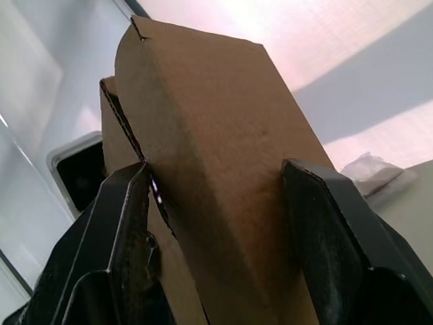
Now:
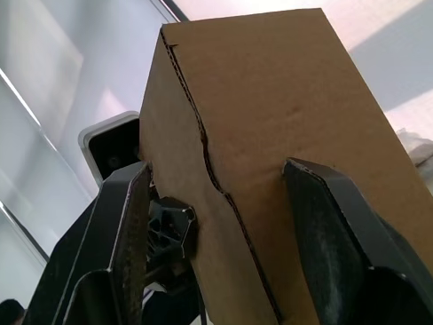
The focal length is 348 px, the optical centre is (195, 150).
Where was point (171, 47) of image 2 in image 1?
moved
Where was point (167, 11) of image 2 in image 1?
hidden
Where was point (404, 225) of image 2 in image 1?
hidden
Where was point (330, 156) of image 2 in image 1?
hidden
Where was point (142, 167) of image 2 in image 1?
on the gripper
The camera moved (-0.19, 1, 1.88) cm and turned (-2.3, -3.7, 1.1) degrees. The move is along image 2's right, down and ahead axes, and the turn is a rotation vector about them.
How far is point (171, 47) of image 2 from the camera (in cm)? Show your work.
Match in image 1: it moved, so can't triangulate
Depth ≈ 11.2 cm
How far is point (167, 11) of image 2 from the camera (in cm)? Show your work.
Match in image 1: hidden, so can't triangulate
Depth ≈ 100.4 cm
